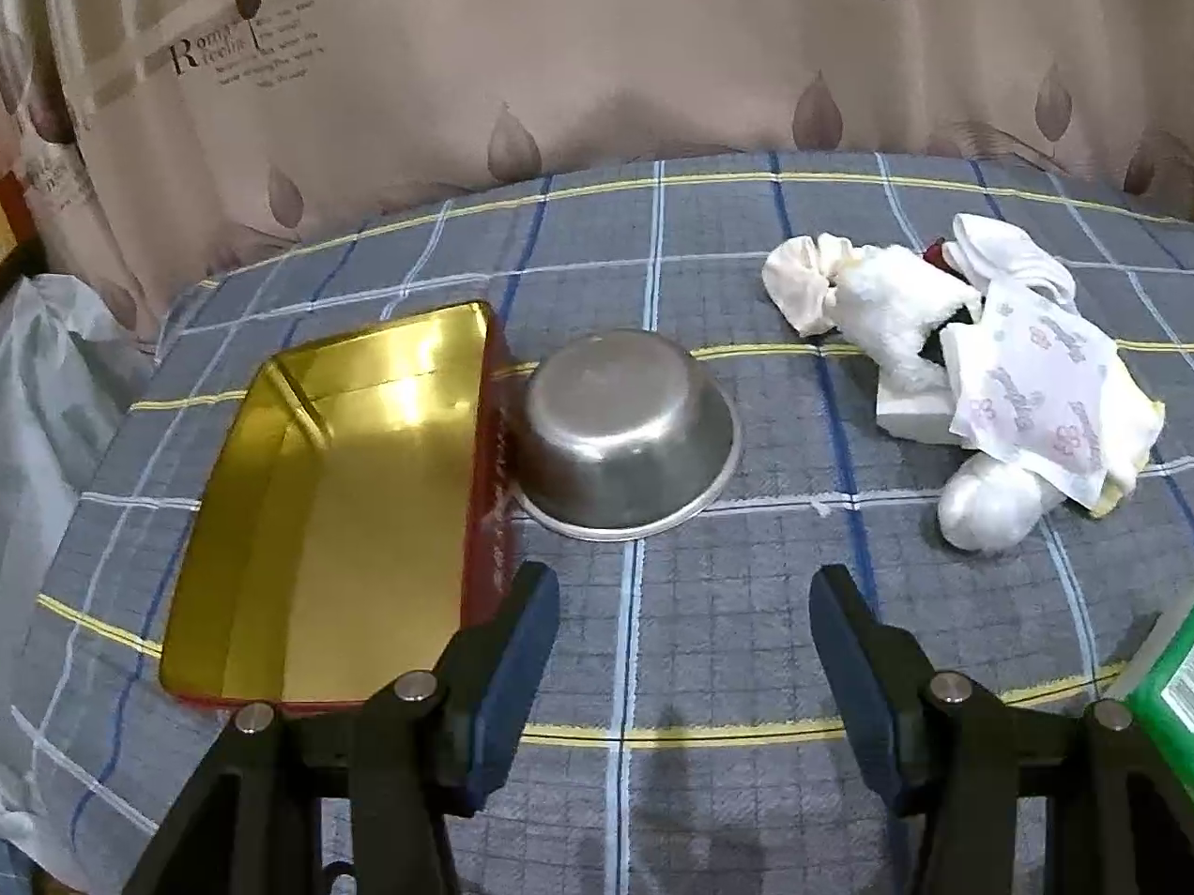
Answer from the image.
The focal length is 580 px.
Taking the open gold tin seen at column 336, row 513 as reference, does the upside-down steel bowl seen at column 627, row 443 lie to the right or left of it in the picture?
Right.
Would the upside-down steel bowl seen at column 627, row 443 turn out too wide for fingers spreading to 23 cm?
Nope.
